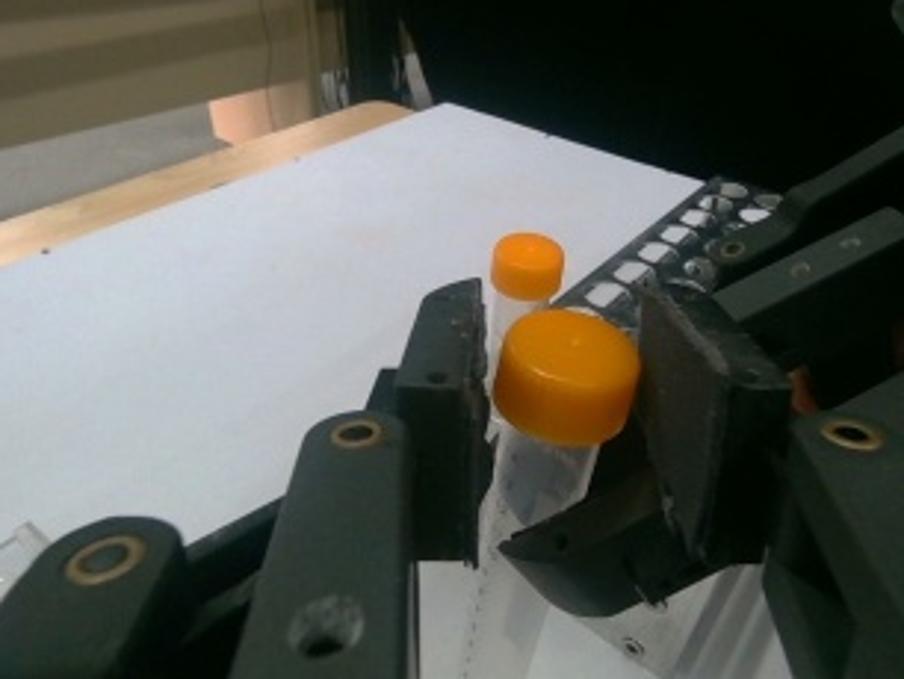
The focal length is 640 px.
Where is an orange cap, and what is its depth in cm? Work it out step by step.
Location: (568, 370)
Edges: (499, 361), (633, 395)
Span in pixels = √((633 - 499)² + (395 - 361)²) = 138 px
Actual span ≈ 2.1 cm
Distance = focal length × actual span / span in pixels = 640 × 2.1 / 138 = 9.7 cm
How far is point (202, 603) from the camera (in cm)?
6.2
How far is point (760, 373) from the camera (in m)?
0.07
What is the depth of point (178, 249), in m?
0.41
